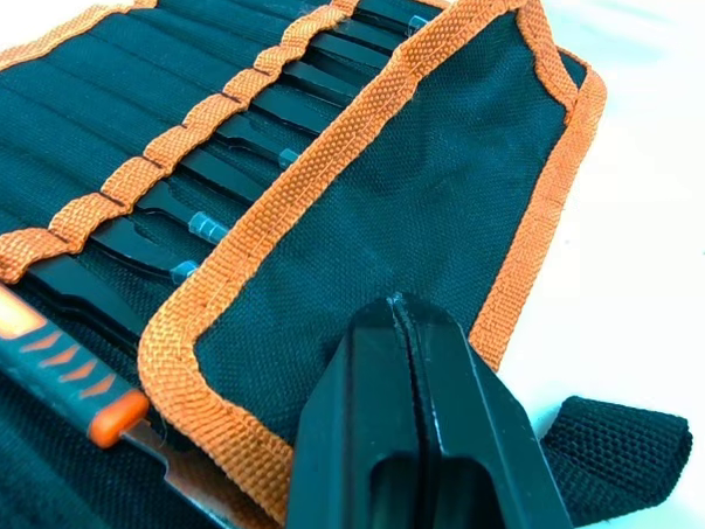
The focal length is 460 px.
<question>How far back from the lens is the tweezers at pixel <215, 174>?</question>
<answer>11.6 cm.</answer>
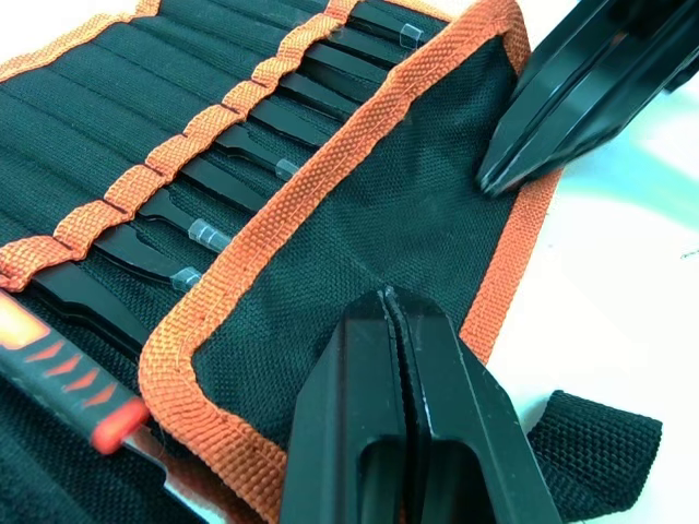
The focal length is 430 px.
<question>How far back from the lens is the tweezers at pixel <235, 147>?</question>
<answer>12.0 cm.</answer>
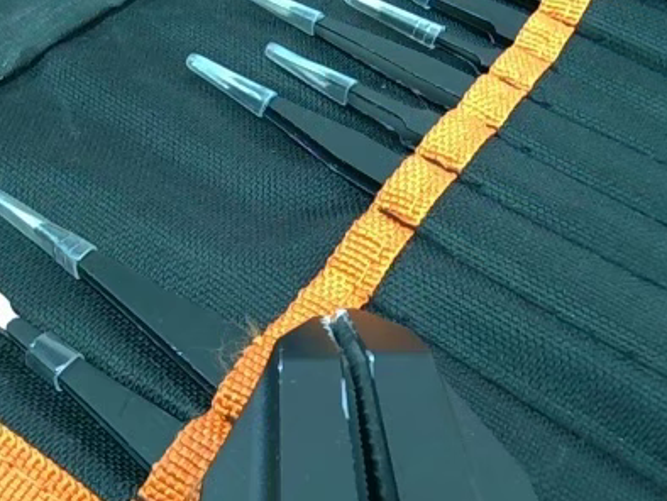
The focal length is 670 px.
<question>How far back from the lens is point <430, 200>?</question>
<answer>11.9 cm.</answer>
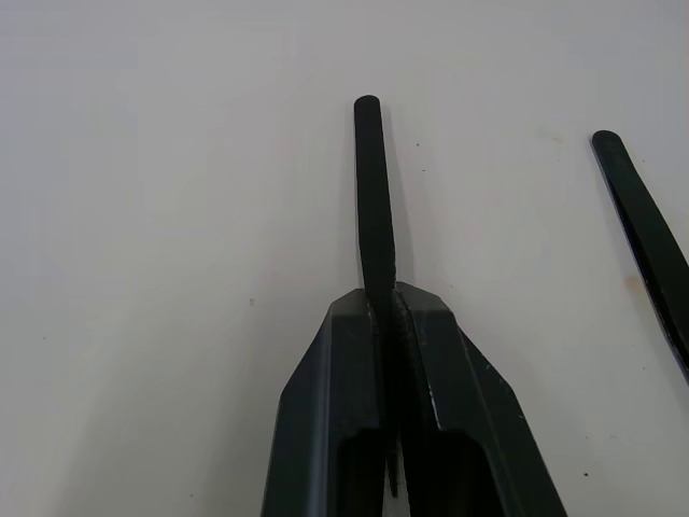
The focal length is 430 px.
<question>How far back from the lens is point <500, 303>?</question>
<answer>9.8 cm.</answer>
